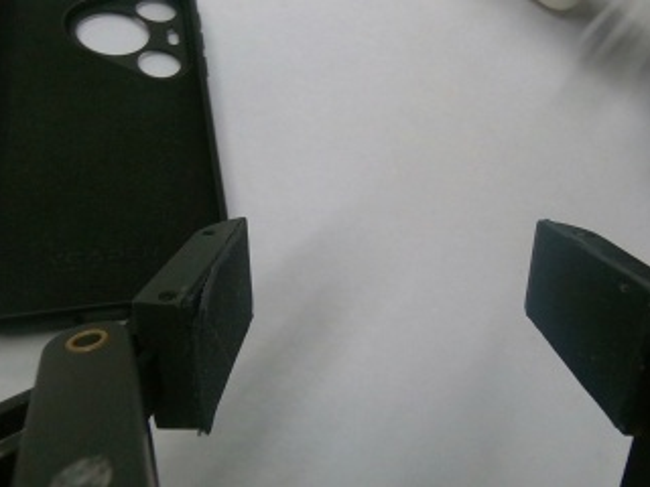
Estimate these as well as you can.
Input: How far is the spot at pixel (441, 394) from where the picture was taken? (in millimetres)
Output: 155 millimetres
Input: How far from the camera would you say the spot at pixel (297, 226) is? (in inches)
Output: 6.9 inches
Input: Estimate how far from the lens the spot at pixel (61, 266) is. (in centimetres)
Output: 14.4 centimetres
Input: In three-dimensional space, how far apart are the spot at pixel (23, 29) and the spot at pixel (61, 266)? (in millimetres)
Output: 112 millimetres
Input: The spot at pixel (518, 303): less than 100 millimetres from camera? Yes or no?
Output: no
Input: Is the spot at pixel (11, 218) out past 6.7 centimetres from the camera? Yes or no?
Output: yes
